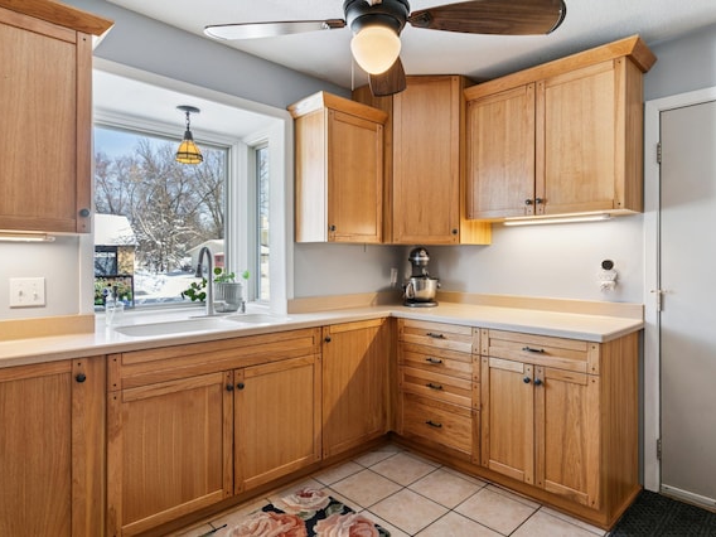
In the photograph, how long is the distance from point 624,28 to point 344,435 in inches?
108

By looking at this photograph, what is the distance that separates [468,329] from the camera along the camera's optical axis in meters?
2.50

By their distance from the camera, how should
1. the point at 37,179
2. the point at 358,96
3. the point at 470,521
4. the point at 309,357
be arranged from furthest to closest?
the point at 358,96
the point at 309,357
the point at 470,521
the point at 37,179

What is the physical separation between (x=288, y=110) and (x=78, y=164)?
1.39 m

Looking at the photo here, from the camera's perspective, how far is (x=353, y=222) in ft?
9.55

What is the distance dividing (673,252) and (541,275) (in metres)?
0.73

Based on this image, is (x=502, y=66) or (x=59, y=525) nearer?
(x=59, y=525)

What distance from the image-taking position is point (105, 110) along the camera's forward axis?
2591 mm

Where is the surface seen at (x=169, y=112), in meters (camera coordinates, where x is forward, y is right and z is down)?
(2.67, -1.14, -0.94)

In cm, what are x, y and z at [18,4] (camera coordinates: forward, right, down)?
(171, -131, -102)

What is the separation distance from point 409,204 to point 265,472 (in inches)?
73.0

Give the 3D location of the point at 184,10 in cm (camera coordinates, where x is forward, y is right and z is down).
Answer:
(222, -87, -129)

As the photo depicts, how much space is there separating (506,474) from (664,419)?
92cm

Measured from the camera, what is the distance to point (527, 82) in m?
2.58

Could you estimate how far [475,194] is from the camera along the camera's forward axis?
2.86 metres

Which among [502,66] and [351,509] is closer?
[351,509]

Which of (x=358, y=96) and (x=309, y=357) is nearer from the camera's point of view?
(x=309, y=357)

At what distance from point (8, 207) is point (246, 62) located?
1560 mm

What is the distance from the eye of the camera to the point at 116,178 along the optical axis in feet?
8.77

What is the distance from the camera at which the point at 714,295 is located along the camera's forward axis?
2193 mm

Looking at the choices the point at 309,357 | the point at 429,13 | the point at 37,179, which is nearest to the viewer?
the point at 429,13

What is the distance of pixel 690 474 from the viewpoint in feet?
7.43

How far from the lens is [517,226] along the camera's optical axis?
9.73 ft
